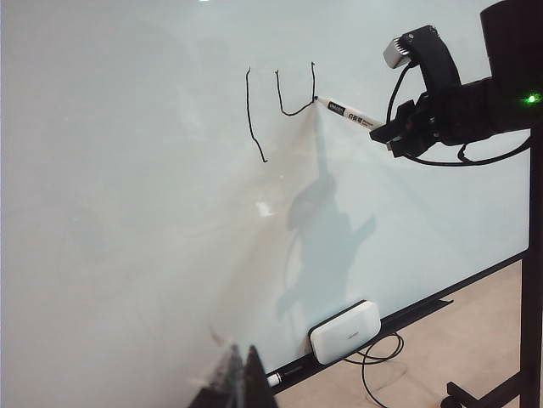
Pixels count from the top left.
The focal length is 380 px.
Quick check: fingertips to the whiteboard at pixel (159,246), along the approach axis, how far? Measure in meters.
0.346 m or so.
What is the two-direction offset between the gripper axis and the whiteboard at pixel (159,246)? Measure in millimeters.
The gripper should go 150 mm to the left and 211 mm down.
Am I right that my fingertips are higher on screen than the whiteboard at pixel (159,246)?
No.
